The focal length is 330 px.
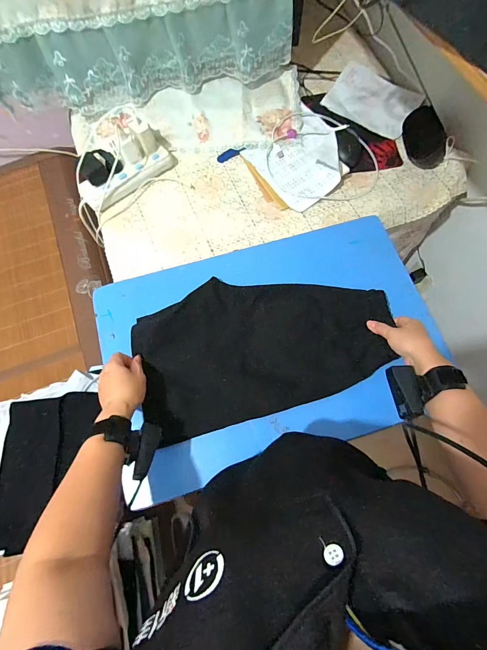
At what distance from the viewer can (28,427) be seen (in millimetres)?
654

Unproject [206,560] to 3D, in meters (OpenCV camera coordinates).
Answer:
(-0.022, 0.137, 0.190)

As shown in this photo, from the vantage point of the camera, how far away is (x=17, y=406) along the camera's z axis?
662 mm

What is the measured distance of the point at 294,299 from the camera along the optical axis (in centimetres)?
59.0

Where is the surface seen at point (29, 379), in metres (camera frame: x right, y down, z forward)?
(-0.614, 0.156, 0.936)

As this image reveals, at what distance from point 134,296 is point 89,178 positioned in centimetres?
27.7

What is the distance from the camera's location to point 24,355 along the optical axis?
96.0 cm

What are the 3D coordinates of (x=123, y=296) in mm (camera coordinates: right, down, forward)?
(-228, -54, 621)

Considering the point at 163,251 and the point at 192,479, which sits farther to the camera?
the point at 163,251

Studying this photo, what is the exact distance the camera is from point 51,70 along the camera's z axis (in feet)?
2.251

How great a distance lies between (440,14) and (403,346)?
423mm

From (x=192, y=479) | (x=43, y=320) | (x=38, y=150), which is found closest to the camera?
(x=192, y=479)

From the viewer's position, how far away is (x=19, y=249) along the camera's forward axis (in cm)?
106.9

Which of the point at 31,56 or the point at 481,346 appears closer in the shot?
the point at 31,56

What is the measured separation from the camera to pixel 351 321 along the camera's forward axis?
577 mm

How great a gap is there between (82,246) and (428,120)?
100.4cm

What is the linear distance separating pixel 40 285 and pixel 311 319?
2.889ft

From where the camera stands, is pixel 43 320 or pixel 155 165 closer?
pixel 155 165

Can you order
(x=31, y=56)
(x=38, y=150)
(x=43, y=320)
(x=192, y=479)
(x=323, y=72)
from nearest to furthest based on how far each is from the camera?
(x=192, y=479) → (x=31, y=56) → (x=323, y=72) → (x=43, y=320) → (x=38, y=150)

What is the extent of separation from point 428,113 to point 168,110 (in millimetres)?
580

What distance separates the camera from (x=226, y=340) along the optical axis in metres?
0.586

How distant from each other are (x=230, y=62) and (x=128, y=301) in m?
0.598

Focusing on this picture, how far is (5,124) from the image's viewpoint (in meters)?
1.041
